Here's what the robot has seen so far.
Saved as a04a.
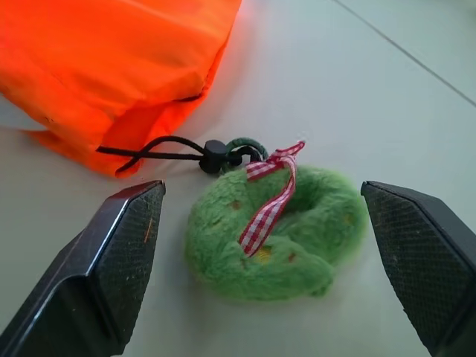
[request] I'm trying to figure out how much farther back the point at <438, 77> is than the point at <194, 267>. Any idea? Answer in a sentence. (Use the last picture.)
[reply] The depth of the point at <438, 77> exceeds that of the point at <194, 267> by 0.112 m.
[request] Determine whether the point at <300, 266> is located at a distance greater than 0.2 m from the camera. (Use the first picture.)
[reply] no
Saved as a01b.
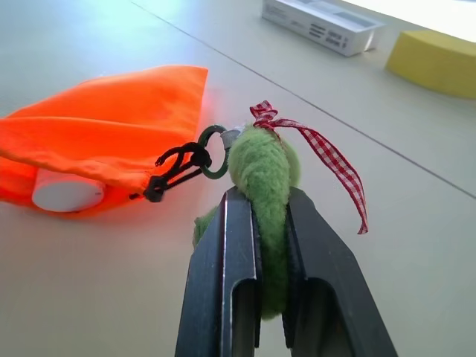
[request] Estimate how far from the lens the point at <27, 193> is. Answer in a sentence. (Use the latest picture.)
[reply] Measured from the camera, the point at <27, 193> is 0.177 m away.
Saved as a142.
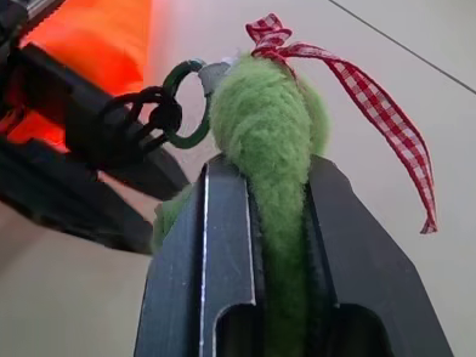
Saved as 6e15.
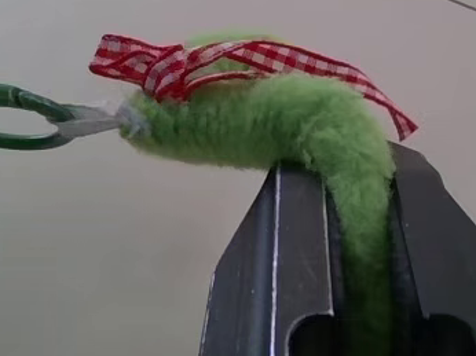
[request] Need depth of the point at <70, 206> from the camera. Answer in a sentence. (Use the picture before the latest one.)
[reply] Seen from the camera, the point at <70, 206> lies at a depth of 0.135 m.
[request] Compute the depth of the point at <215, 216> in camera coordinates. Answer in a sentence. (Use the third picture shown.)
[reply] As far as I can tell, the point at <215, 216> is 0.068 m from the camera.
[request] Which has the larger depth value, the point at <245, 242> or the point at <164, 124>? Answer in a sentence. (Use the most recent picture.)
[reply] Looking at the point at <245, 242> and the point at <164, 124>, the one further back is the point at <164, 124>.
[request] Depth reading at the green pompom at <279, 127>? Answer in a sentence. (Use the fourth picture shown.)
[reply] The green pompom at <279, 127> lies at roughly 0.082 m from the camera.
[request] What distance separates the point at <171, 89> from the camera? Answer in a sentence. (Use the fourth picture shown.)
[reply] As far as I can tell, the point at <171, 89> is 0.094 m from the camera.
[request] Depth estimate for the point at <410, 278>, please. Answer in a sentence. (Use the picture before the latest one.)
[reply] In camera coordinates, the point at <410, 278> has a depth of 0.064 m.
